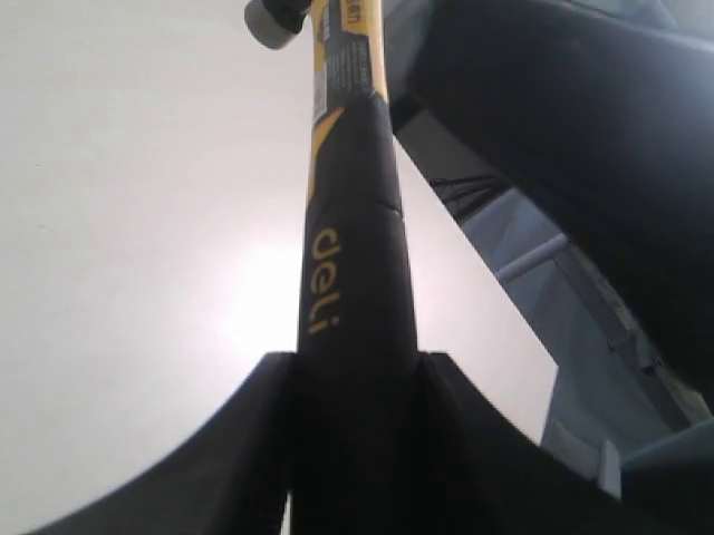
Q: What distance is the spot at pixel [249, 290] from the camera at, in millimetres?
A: 386 mm
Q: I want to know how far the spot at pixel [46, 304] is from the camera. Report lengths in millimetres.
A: 272 mm
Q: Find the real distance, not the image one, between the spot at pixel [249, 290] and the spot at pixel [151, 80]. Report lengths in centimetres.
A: 19.0 cm
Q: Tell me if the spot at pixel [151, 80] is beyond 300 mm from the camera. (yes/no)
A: yes
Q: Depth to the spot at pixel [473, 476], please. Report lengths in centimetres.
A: 7.2 cm
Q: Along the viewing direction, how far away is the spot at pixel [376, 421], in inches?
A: 3.7 in
